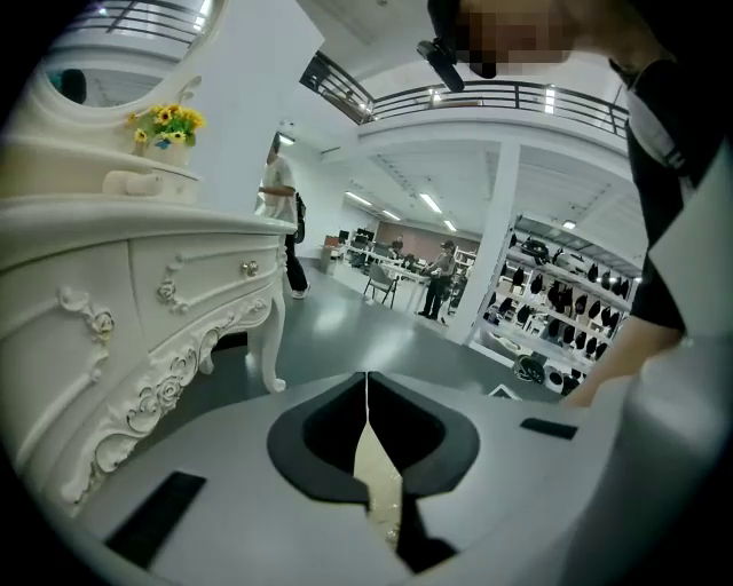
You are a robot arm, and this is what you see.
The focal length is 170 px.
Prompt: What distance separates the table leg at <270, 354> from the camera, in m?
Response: approximately 0.60 m

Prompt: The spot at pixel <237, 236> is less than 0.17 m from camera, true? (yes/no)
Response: no

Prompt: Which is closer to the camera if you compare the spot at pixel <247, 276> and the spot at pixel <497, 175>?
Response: the spot at pixel <247, 276>

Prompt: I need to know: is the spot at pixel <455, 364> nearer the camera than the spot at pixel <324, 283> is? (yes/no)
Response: yes

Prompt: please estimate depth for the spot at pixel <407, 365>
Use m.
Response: approximately 1.21 m

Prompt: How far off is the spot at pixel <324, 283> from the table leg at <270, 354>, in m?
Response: approximately 2.23 m

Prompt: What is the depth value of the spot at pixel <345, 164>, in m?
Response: approximately 3.75 m

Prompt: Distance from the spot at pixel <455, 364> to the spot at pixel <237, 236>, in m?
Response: approximately 1.66 m

